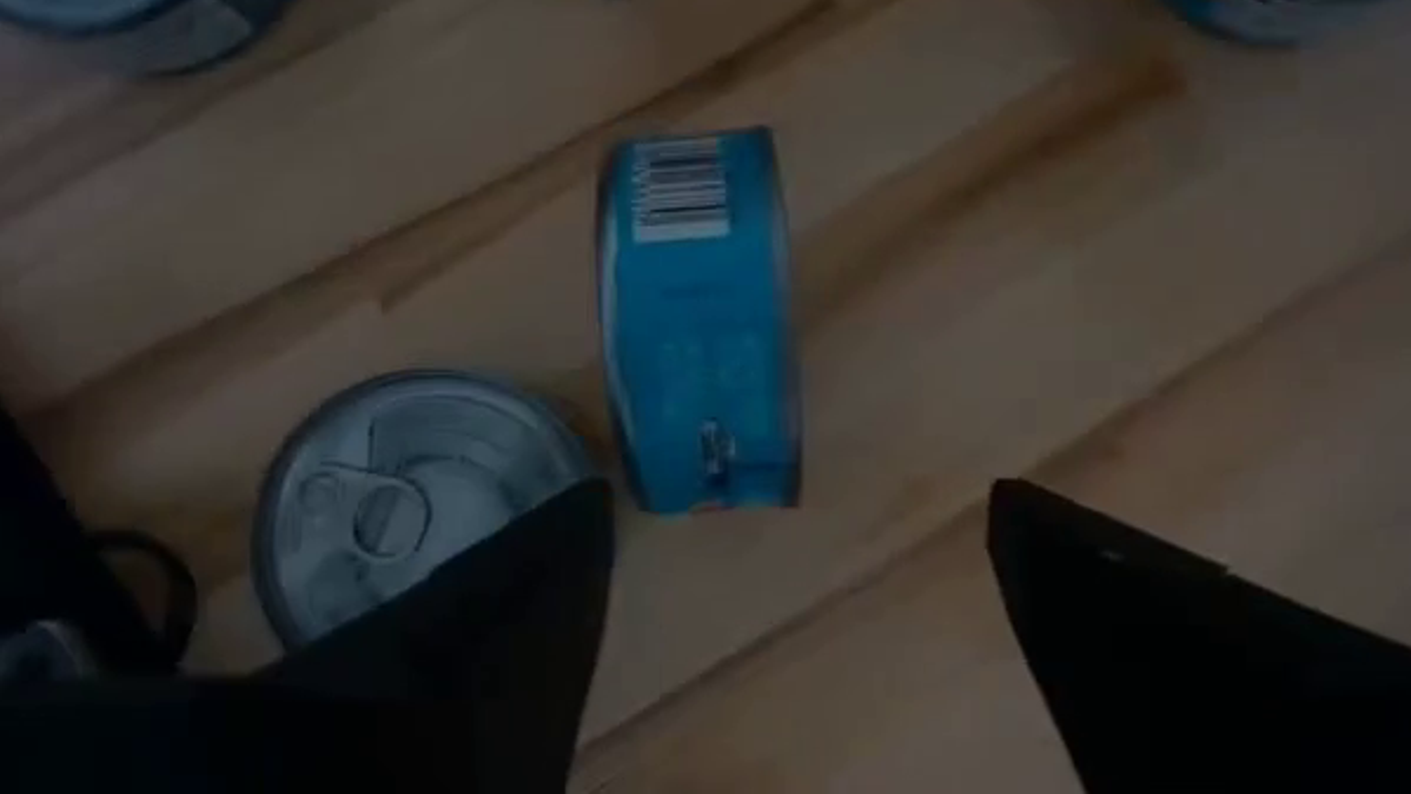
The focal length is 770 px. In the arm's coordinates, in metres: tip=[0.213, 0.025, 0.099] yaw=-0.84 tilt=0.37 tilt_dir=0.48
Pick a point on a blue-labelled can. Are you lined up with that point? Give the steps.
Blue-labelled can: at (696, 272)
Spot straight below the gripper: (785, 487)
Offset right in the picture ≈ -0.015 m
Offset up in the picture ≈ 0.035 m
Picture right, in the arm's axes = (cos(yaw), sin(yaw)) = (cos(-0.84), sin(-0.84)) = (0.667, -0.745)
Picture up, in the arm's axes = (-sin(yaw), cos(yaw)) = (0.745, 0.667)
Move = offset right × picture right + offset up × picture up = -0.015 × (0.667, -0.745) + 0.035 × (0.745, 0.667) = (0.016, 0.035) m
Goal = tip + move = (0.213, 0.025) + (0.016, 0.035) = (0.229, 0.060) m
Length of the move = √(0.016² + 0.035²) = 0.038 m
Lined up (within 0.02 m)? 0.038 ≥ 0.02, so no
